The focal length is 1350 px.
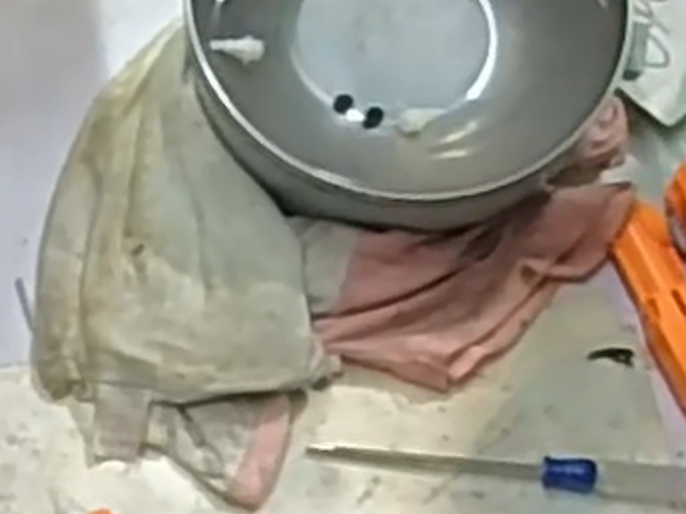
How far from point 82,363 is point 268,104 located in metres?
0.11

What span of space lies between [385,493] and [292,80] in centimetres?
14.3

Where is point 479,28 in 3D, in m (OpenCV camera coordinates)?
(0.048, -0.080, 0.478)

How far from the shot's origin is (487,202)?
0.47 meters

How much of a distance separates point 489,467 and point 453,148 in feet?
0.35

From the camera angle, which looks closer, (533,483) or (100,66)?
(533,483)

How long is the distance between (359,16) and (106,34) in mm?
104

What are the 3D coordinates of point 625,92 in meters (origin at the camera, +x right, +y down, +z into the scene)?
(0.102, -0.060, 0.500)

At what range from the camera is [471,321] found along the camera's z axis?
17.97 inches

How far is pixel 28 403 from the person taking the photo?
44.1 cm

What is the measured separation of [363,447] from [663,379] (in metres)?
0.10

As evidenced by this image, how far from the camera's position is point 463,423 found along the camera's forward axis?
44.9 centimetres

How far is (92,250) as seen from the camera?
0.46 meters

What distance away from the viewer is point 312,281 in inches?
17.52

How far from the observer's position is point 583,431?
44.9 cm

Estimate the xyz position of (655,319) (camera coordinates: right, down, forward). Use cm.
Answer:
(10.2, 2.1, 45.4)

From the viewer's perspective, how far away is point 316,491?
43.3 centimetres

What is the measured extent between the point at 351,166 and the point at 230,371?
3.30 inches

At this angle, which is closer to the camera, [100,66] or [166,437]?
[166,437]

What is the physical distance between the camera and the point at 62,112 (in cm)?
49.6
